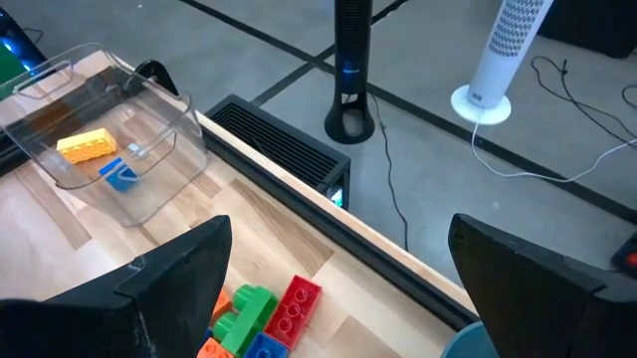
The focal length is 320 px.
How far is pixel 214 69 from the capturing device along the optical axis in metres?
2.00

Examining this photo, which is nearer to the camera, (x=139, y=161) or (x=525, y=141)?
(x=139, y=161)

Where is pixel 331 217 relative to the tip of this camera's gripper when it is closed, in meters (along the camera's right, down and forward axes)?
(0.007, 0.030, 0.275)

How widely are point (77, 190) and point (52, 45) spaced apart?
9.049ft

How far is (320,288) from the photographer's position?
0.33 meters

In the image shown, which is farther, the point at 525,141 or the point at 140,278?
the point at 525,141

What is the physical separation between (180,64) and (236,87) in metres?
0.48

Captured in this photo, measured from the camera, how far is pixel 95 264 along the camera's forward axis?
38.1 cm

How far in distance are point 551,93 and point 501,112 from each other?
14.23 inches

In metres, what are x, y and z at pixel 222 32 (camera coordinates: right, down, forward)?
(-0.657, -1.000, 2.233)

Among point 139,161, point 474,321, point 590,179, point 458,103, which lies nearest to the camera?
point 474,321

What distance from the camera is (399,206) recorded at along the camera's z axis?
1.36 m

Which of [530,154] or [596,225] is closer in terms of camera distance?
[596,225]

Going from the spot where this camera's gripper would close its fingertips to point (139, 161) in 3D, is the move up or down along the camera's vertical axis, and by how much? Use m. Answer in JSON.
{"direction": "up", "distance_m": 0.035}

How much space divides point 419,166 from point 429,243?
0.38 m

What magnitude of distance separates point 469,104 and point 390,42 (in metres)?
0.70

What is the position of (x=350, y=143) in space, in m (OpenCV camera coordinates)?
(0.163, -0.158, 1.572)

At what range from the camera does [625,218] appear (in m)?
1.27

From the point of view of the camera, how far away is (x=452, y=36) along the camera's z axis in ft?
6.70

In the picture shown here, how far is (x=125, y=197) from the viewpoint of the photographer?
36.9 cm

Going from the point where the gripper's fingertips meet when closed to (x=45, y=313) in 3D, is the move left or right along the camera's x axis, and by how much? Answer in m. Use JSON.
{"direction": "left", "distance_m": 0.044}

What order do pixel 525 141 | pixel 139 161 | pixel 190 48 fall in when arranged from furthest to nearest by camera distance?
pixel 190 48, pixel 525 141, pixel 139 161

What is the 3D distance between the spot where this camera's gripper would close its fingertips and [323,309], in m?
0.26

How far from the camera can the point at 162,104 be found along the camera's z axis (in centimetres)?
48.7

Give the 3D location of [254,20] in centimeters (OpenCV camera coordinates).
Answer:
(-44.9, -111.5, 230.0)

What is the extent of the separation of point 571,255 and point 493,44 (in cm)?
91.0

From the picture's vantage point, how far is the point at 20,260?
1.280 ft
